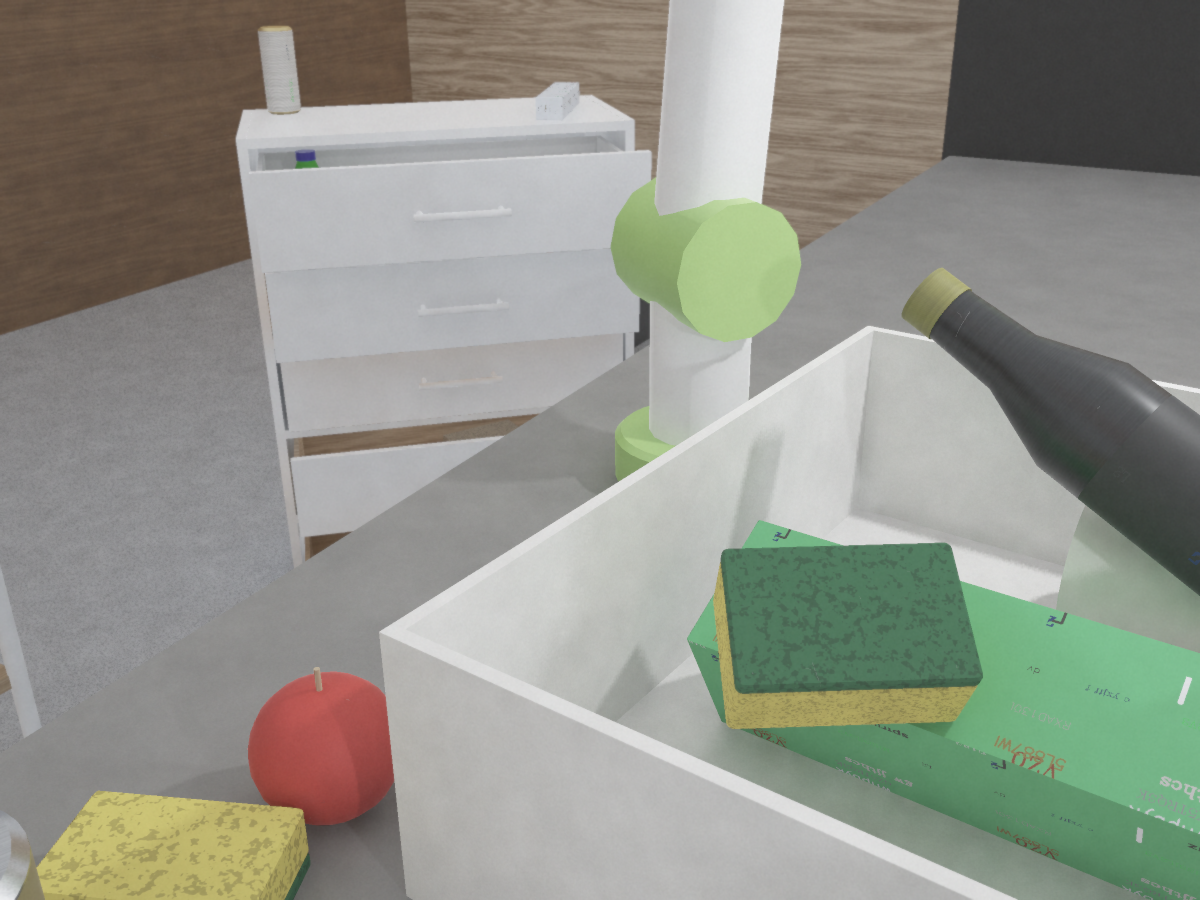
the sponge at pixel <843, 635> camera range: 0.41 meters
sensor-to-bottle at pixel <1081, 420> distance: 0.50 meters
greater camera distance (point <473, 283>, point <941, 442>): point <473, 283>
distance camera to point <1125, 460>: 0.49 meters
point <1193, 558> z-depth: 0.49 meters
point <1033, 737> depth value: 0.42 meters
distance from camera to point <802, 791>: 0.50 meters
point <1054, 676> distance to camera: 0.44 meters
